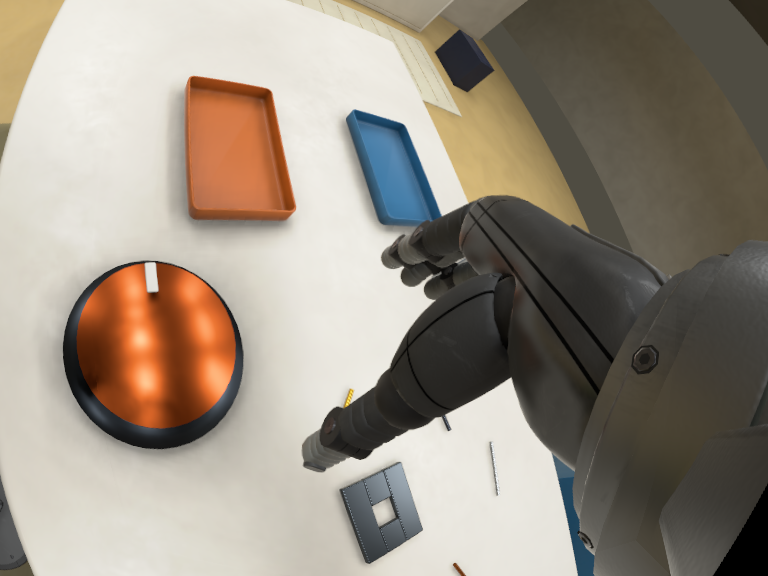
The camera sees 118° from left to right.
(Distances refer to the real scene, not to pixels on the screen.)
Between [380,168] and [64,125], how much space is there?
48.2cm

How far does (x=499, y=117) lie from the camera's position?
349.2 centimetres

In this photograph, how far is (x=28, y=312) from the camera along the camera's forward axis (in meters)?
0.23

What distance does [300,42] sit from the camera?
0.61 metres

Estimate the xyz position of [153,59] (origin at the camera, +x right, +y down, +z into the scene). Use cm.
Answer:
(-33.2, -32.9, 39.4)

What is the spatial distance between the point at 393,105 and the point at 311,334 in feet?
1.78

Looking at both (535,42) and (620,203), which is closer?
(620,203)

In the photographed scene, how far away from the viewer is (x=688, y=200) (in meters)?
5.01

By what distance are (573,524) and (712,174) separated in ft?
23.08

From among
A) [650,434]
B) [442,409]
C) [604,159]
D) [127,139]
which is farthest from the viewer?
[604,159]

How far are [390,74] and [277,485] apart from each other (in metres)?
0.84

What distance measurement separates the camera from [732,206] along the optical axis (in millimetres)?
4365

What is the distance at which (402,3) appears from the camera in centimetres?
270.1

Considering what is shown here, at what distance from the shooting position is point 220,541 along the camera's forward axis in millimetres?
268

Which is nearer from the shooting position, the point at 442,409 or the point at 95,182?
the point at 442,409

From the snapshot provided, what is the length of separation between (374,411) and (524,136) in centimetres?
439.7

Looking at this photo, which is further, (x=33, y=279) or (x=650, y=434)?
(x=33, y=279)

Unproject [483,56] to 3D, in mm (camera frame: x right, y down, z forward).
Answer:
(929, -2161, 2936)

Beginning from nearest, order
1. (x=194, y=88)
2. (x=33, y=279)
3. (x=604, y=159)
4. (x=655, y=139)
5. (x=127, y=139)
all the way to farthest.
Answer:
(x=33, y=279) → (x=127, y=139) → (x=194, y=88) → (x=655, y=139) → (x=604, y=159)

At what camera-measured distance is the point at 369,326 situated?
47.5cm

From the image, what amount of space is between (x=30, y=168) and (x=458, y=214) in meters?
0.44

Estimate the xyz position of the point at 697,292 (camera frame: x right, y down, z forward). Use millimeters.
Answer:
(42, 1, 37)

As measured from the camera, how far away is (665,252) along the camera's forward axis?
5456 mm
